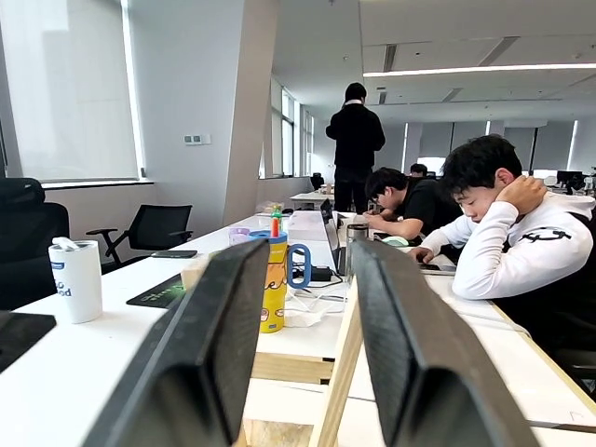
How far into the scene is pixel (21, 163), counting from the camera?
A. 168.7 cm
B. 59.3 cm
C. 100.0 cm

A.

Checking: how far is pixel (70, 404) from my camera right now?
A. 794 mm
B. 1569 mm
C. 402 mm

C.

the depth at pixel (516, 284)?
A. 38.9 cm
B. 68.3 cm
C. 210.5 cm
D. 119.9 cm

B.

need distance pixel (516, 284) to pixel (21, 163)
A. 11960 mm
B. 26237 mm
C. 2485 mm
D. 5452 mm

C.

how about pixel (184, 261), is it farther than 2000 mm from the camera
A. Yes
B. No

B.

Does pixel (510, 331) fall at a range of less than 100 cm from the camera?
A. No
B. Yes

B.

